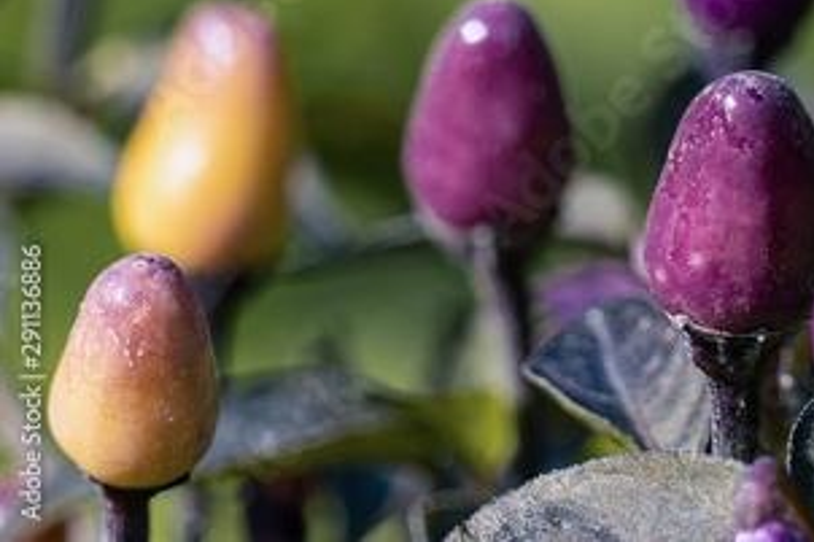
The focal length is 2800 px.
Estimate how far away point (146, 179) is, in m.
0.23
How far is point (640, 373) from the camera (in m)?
0.20
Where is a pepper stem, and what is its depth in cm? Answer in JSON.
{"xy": [516, 330], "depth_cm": 22.6}
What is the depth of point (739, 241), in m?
0.18
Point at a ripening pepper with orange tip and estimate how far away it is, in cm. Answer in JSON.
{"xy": [211, 146], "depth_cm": 22.9}
